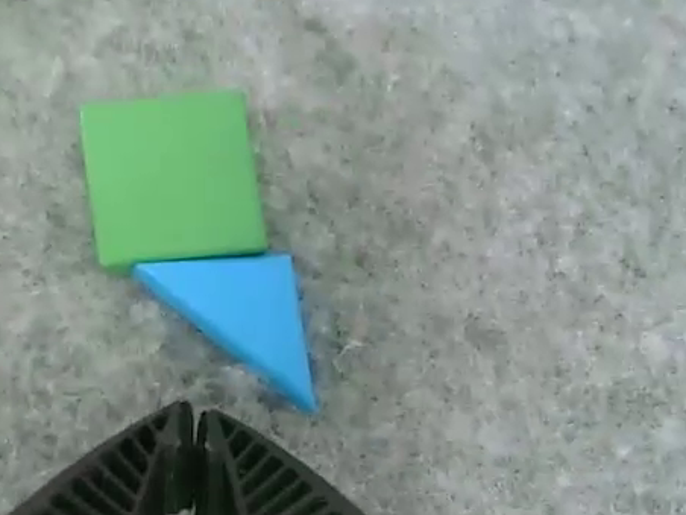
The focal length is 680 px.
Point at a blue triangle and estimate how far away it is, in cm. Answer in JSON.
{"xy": [234, 319], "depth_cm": 14.4}
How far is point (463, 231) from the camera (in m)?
0.176
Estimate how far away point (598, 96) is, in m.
0.194
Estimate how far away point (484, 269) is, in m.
0.175
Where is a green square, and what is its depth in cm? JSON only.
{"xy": [175, 176], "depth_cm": 14.5}
